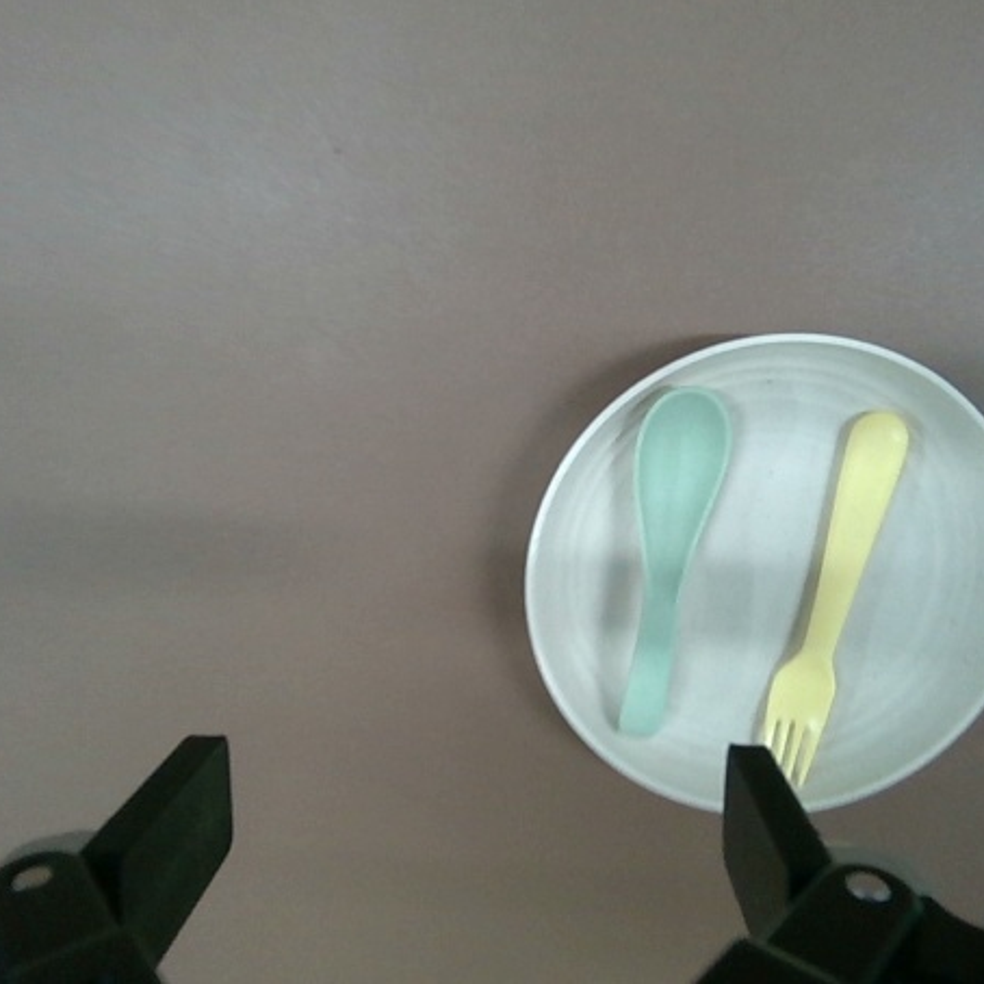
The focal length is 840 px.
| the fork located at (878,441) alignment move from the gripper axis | 14.8 centimetres right and 6.0 centimetres up |
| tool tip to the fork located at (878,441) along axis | 17.5 centimetres |
